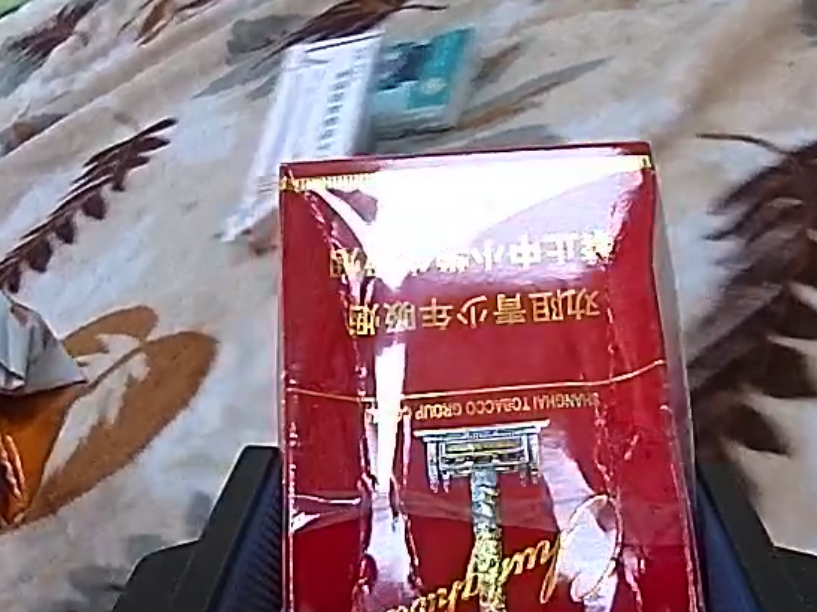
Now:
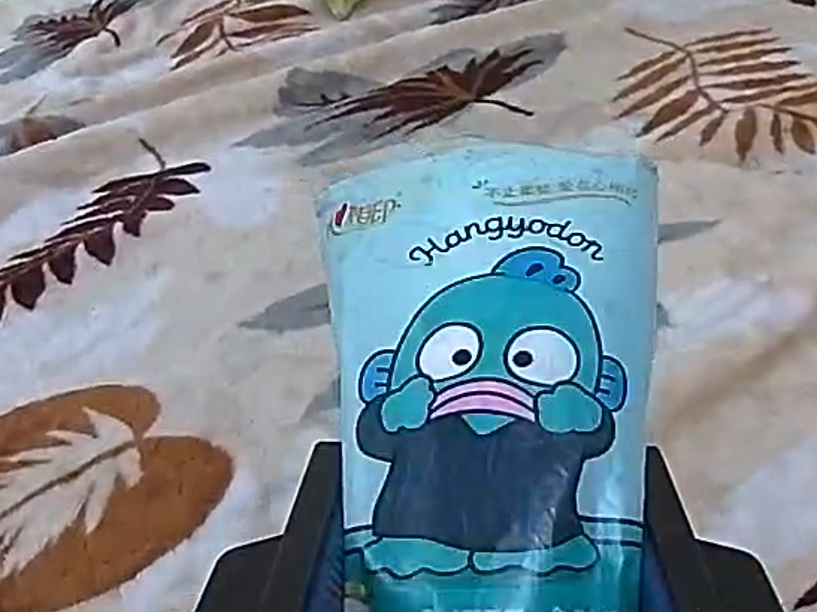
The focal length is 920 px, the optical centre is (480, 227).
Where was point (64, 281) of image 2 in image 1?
[69, 242]
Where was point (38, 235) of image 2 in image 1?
[41, 213]
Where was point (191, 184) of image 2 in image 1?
[162, 138]
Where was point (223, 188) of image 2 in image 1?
[189, 135]
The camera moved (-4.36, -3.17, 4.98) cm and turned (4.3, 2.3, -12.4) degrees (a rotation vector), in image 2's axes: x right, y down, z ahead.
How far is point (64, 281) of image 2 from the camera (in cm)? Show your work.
Match in image 1: (69, 242)
Lens distortion: too large to triangulate
Depth by eye ≈ 38.2 cm
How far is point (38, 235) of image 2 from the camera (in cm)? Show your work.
Match in image 1: (41, 213)
Lens distortion: too large to triangulate
Depth by eye ≈ 41.7 cm
